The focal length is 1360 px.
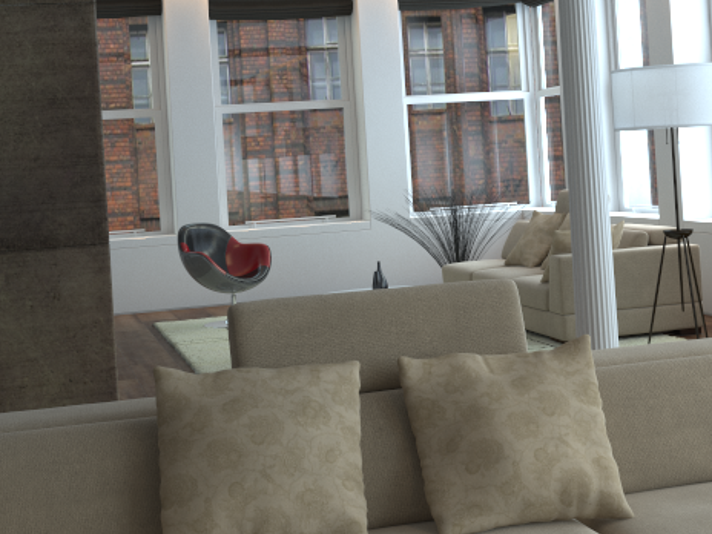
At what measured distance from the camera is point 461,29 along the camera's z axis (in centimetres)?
1345

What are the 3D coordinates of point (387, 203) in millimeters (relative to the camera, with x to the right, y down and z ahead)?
(302, -611, 13005)

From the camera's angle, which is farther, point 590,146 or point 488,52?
point 488,52

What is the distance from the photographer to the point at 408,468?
3.45 meters

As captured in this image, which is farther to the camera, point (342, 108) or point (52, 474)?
point (342, 108)

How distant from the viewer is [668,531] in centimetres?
320

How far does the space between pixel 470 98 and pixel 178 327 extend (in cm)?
412

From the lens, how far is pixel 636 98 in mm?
7933

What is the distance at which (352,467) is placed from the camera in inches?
130

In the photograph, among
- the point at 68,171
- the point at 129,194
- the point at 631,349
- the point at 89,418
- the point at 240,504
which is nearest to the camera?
the point at 240,504

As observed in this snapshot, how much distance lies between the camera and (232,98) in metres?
13.0

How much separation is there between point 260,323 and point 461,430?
1.91ft

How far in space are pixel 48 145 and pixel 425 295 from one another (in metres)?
2.54

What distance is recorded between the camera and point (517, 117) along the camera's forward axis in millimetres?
13609

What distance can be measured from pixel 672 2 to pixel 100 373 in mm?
5918

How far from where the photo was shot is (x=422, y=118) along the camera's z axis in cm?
1337

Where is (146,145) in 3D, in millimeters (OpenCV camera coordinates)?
(-1954, -1144, 12762)

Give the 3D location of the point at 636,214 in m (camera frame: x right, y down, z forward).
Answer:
(2.34, -0.44, 11.31)

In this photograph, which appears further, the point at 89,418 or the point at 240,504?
the point at 89,418

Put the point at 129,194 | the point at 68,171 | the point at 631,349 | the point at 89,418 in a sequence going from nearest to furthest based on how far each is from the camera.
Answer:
1. the point at 89,418
2. the point at 631,349
3. the point at 68,171
4. the point at 129,194

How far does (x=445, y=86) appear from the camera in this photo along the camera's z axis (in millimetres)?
13445

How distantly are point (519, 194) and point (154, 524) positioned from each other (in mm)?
10672

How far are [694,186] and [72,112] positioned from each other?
576cm
